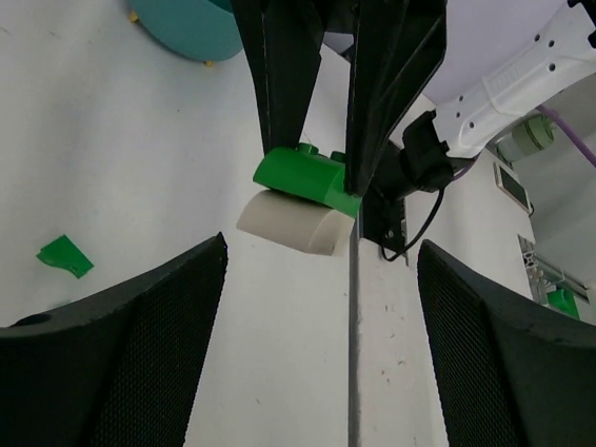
How far do the arm's fingertips sit from the green brick?
A: 4.9 cm
B: 2.5 cm
B

